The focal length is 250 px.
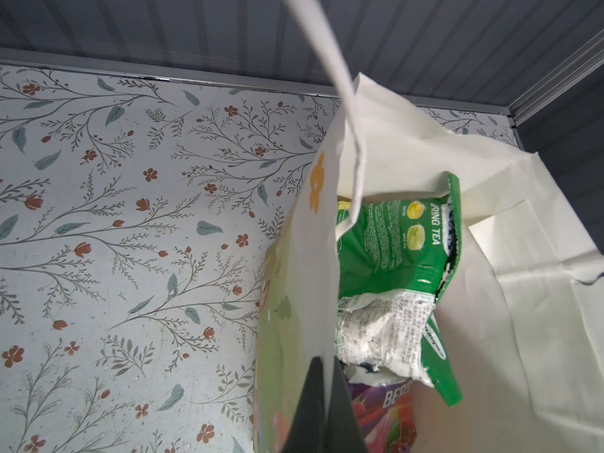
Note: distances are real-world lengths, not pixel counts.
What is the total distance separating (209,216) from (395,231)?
260 mm

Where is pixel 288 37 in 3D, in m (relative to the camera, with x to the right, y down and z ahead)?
(-0.019, -0.276, 0.399)

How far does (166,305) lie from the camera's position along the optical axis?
1.004ft

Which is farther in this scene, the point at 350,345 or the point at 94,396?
the point at 94,396

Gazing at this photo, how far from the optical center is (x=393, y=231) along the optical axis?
16.1 cm

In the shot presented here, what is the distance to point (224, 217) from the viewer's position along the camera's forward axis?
1.150ft

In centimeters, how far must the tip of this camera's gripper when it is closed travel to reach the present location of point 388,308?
6.5

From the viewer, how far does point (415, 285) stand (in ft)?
0.461

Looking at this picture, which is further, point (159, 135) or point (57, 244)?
point (159, 135)

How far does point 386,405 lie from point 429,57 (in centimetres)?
52.7

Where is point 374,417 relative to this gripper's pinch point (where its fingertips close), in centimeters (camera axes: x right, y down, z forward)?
(3.8, 5.9, 5.9)

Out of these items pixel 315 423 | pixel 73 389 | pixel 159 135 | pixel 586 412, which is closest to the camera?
pixel 315 423

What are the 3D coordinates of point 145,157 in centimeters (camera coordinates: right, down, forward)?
(-20.4, -8.5, 35.4)

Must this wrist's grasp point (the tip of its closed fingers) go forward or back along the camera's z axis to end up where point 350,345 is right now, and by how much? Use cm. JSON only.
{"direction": "forward", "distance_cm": 5.5}

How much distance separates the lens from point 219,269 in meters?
0.329

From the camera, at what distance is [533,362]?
5.70 inches

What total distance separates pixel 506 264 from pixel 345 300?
0.109 meters

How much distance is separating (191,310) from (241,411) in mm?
120

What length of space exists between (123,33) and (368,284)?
0.464 m

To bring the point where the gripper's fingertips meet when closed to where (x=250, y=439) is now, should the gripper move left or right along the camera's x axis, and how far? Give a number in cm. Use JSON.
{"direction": "left", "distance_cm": 6.3}

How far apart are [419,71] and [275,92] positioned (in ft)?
0.934

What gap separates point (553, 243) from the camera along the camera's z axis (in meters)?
0.133

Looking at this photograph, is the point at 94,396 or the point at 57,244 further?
the point at 57,244

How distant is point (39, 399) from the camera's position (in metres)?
0.263

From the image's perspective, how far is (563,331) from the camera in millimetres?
132

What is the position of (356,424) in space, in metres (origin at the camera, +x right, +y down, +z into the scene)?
(0.014, 0.047, 0.063)

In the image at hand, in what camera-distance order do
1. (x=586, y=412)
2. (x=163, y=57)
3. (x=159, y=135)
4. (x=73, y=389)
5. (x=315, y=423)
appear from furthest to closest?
(x=163, y=57) > (x=159, y=135) > (x=73, y=389) > (x=586, y=412) > (x=315, y=423)
